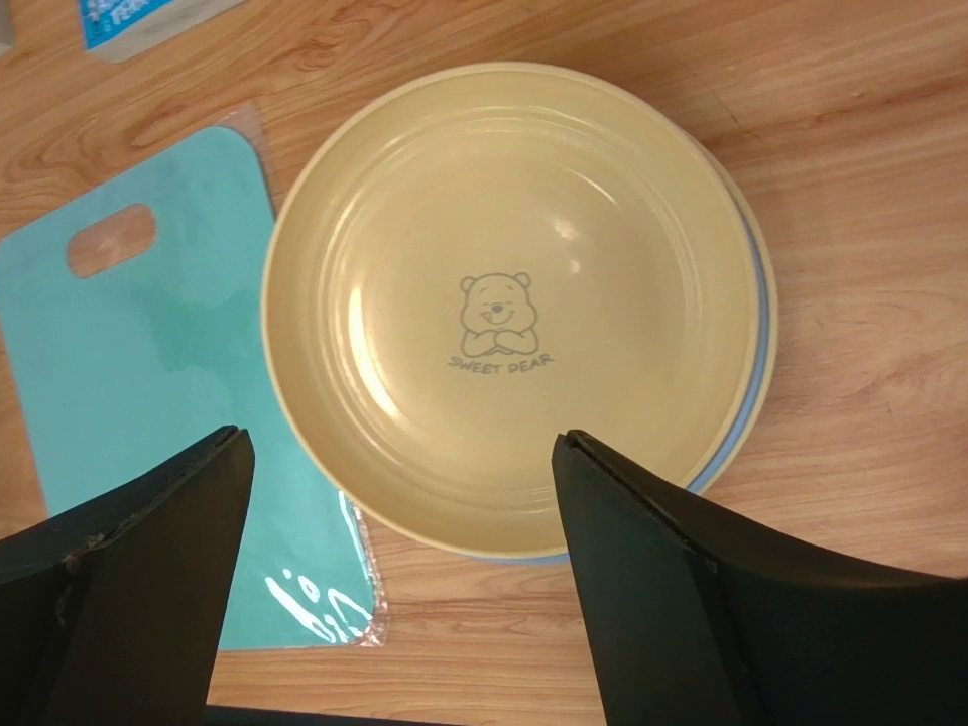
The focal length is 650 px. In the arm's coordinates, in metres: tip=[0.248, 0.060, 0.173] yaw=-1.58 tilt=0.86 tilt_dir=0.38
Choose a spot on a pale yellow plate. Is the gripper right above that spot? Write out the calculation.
Pale yellow plate: at (509, 295)
Spot straight below the gripper: (544, 364)
Gap right in the picture ≈ -0.015 m
Gap up in the picture ≈ 0.031 m
Picture right, in the arm's axes = (cos(yaw), sin(yaw)) = (cos(-1.58), sin(-1.58)) = (-0.009, -1.000)
Picture up, in the arm's axes = (-sin(yaw), cos(yaw)) = (1.000, -0.009)
Move = gap right * picture right + gap up * picture up = -0.015 * (-0.009, -1.000) + 0.031 * (1.000, -0.009) = (0.031, 0.015) m
New position = tip + move = (0.248, 0.060) + (0.031, 0.015) = (0.279, 0.075) m
Length of the move = sqrt(0.031^2 + 0.015^2) = 0.034 m
Lined up (within 0.02 m)? 0.034 >= 0.02, so no
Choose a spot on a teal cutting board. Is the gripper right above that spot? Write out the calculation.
Teal cutting board: at (132, 341)
Spot straight below the gripper: (544, 364)
Gap right in the picture ≈ -0.263 m
Gap up in the picture ≈ 0.005 m
Picture right, in the arm's axes = (cos(yaw), sin(yaw)) = (cos(-1.58), sin(-1.58)) = (-0.009, -1.000)
Picture up, in the arm's axes = (-sin(yaw), cos(yaw)) = (1.000, -0.009)
Move = gap right * picture right + gap up * picture up = -0.263 * (-0.009, -1.000) + 0.005 * (1.000, -0.009) = (0.007, 0.263) m
New position = tip + move = (0.248, 0.060) + (0.007, 0.263) = (0.255, 0.323) m
Length of the move = sqrt(0.007^2 + 0.263^2) = 0.263 m
Lined up (within 0.02 m)? 0.263 >= 0.02, so no
